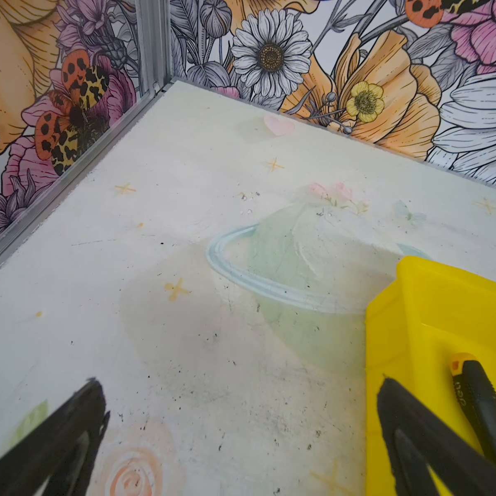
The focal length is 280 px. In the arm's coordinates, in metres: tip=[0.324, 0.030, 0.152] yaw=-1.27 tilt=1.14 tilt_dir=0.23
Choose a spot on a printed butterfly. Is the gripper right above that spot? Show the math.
Printed butterfly: pixel (86, 79)
Going straight down, the gripper lands at: (211, 442)
Gap right in the picture ≈ -0.193 m
Gap up in the picture ≈ 0.367 m
Picture right, in the arm's axes = (cos(yaw), sin(yaw)) = (cos(-1.27), sin(-1.27)) = (0.296, -0.955)
Picture up, in the arm's axes = (-sin(yaw), cos(yaw)) = (0.955, 0.296)
Move = gap right × picture right + gap up × picture up = -0.193 × (0.296, -0.955) + 0.367 × (0.955, 0.296) = (0.293, 0.293) m
Goal = tip + move = (0.324, 0.030) + (0.293, 0.293) = (0.617, 0.323) m
Length of the move = √(0.293² + 0.293²) = 0.414 m
Lined up (within 0.02 m)? 0.414 ≥ 0.02, so no
